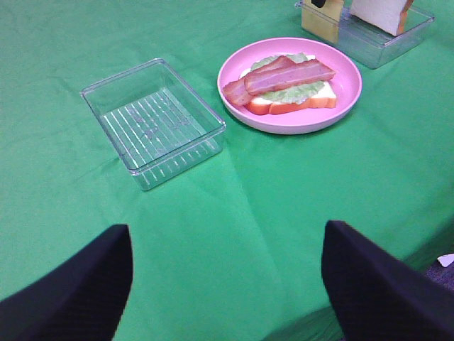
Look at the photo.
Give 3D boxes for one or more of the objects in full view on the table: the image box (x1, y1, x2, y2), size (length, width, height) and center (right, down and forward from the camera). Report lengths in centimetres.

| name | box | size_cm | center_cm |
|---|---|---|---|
| clear plastic basket | [81, 59, 226, 190] | [19.2, 13.2, 4.8] | [-10.3, -7.3, 49.1] |

